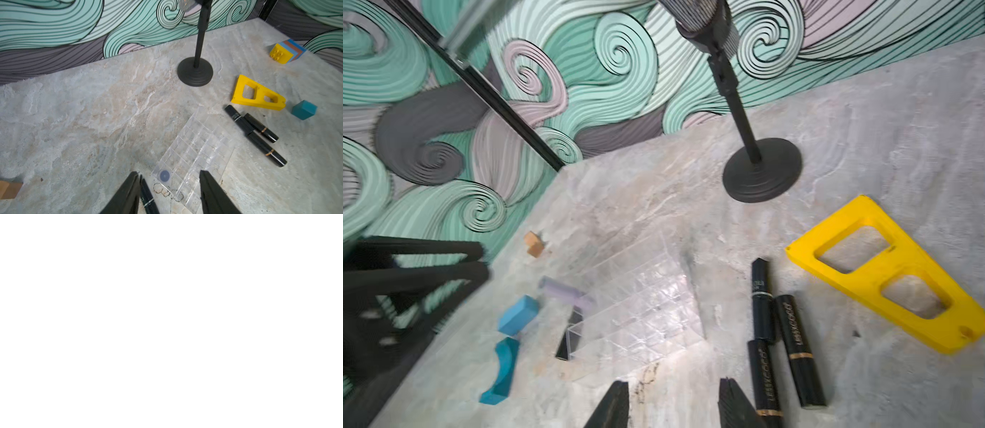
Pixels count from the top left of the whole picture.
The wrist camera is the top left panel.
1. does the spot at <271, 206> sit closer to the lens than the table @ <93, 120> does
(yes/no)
Yes.
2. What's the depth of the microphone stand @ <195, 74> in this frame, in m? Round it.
0.36 m.
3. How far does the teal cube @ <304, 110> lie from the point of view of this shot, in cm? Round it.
29 cm.
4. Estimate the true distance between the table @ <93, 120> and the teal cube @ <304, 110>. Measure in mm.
523 mm.
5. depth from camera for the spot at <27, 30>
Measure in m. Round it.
0.32 m.
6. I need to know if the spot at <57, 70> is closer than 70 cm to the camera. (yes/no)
Yes.
